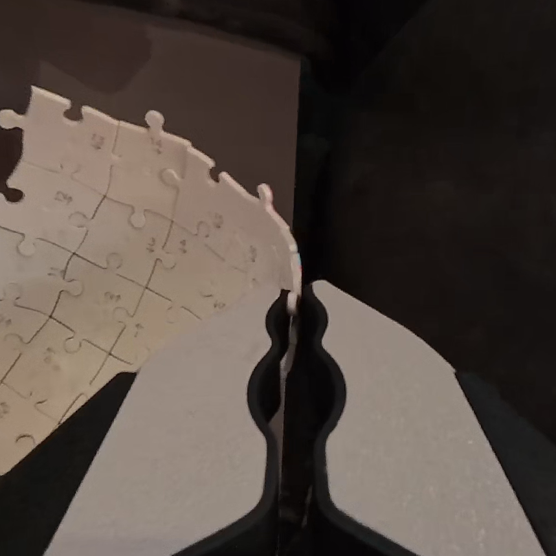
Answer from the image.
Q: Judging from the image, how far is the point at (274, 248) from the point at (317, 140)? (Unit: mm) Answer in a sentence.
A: distance from the point at (274, 248) to the point at (317, 140) is roughly 175 mm
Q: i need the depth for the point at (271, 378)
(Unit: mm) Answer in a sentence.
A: From the viewpoint of this photo, the point at (271, 378) is 100 mm away.
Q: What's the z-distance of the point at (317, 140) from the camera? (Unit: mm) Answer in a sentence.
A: Looking through the camera, the point at (317, 140) is about 313 mm away.
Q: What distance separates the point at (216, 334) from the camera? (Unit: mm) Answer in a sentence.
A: The distance between the lens and the point at (216, 334) is 105 mm.
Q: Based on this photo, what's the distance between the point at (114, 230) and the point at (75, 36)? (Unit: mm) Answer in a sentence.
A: The point at (75, 36) lies at a distance from the point at (114, 230) of about 105 mm.
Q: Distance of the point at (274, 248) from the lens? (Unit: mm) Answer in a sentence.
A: Seen from the camera, the point at (274, 248) lies at a depth of 155 mm.
